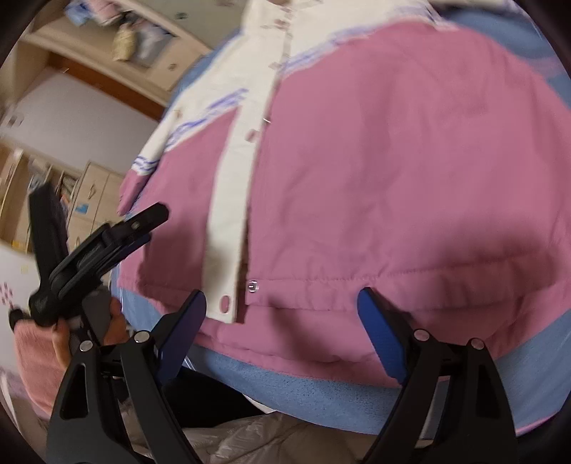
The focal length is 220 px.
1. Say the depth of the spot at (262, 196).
The spot at (262, 196) is at a depth of 16.0 centimeters.
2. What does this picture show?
A pink garment with a pale front strip lies on a blue surface, with black gripper jaws in front of it.
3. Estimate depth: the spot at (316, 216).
The estimated depth of the spot at (316, 216) from the camera is 12.8 centimeters.
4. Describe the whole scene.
A pink garment with a pale strip and a row of snaps or buttons down its front lies spread on a blue surface. Black gripper parts reach in from the bottom and left edges of the view. The tilted background holds wooden furniture and assorted household items, all somewhat blurred.
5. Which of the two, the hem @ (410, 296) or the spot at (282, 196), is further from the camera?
Measured from the camera, the farther of the hem @ (410, 296) and the spot at (282, 196) is the spot at (282, 196).
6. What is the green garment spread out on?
The garment is pink rather than green, and it is spread out on a blue surface.
